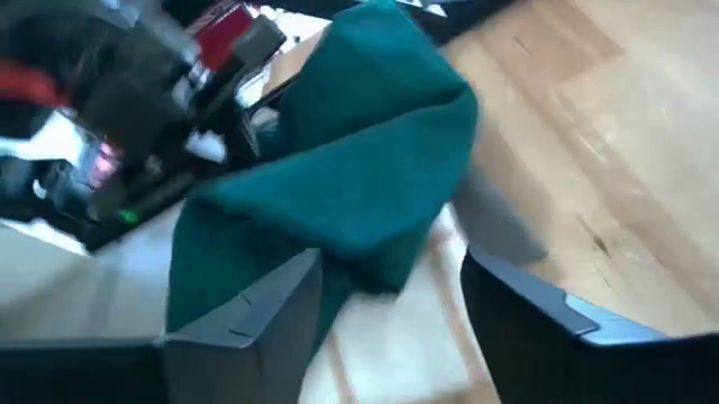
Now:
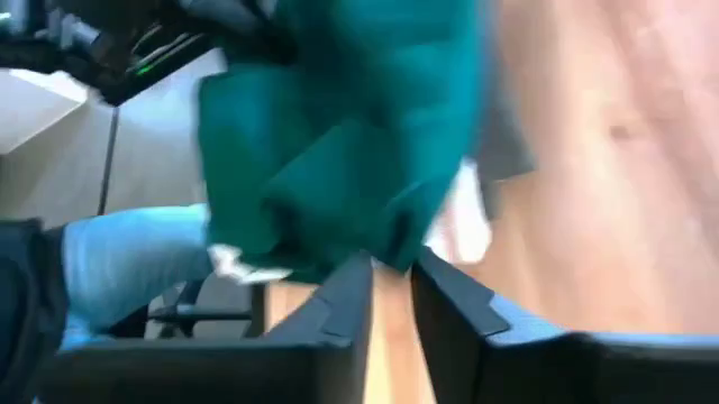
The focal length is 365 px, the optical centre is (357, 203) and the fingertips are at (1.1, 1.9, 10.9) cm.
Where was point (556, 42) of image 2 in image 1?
[523, 164]
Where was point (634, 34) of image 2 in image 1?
[590, 147]
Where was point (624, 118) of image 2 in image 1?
[601, 227]
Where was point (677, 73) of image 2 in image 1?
[640, 179]
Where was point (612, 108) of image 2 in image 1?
[588, 217]
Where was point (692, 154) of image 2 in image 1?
[685, 262]
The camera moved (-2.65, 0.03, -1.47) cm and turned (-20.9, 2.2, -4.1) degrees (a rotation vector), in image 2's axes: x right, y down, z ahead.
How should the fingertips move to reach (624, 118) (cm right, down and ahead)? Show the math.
In image 1: (601, 227)
Lens distortion: small
Without the rotation = (601, 227) rotated by (20.9, -2.2, 4.1) degrees = (592, 109)
Parallax in x = 592 − 624 = -32 px
Pixels from centre = 592 − 357 = 235 px
Depth = (focal length × move right − pixels from centre × move ahead) / parallax = (365 × (-2.65) − 235 × (-1.47)) / (-32) = (-967.25 − (-345.45)) / (-32) = -621.8 / (-32) = 19.4 cm
Right of the camera ≈ 14.4 cm
Down from the camera ≈ -4.6 cm
From the fingertips = (right, down, depth) − fingertips = (14.4, -4.6, 19.4) − (1.1, 1.9, 10.9) = (13.3, -6.5, 8.5) cm
Between the fingers? no
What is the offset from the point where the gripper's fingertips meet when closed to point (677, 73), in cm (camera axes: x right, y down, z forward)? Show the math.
In image 1: (640, 179)
Lens distortion: small
Without the rotation = (640, 179) rotated by (20.9, -2.2, 4.1) degrees = (647, 61)
Parallax in x = 647 − 677 = -30 px
Pixels from centre = 647 − 357 = 290 px
Depth = (focal length × move right − pixels from centre × move ahead) / parallax = (365 × (-2.65) − 290 × (-1.47)) / (-30) = (-967.25 − (-426.3)) / (-30) = -540.95 / (-30) = 18.0 cm
Right of the camera ≈ 16.0 cm
Down from the camera ≈ -6.5 cm
From the fingertips = (right, down, depth) − fingertips = (16.0, -6.5, 18.0) − (1.1, 1.9, 10.9) = (14.9, -8.4, 7.1) cm
Between the fingers? no
